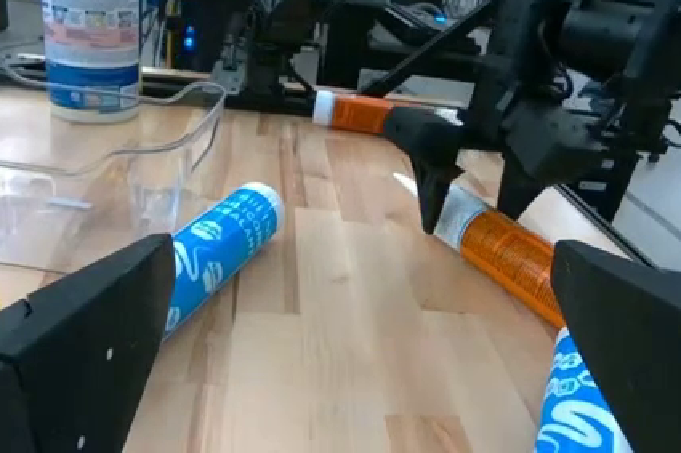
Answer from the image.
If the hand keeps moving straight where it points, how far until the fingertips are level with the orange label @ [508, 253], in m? 0.250
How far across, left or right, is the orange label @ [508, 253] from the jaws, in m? 0.129 to the right
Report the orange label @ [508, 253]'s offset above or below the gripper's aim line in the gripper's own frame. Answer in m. 0.137 down
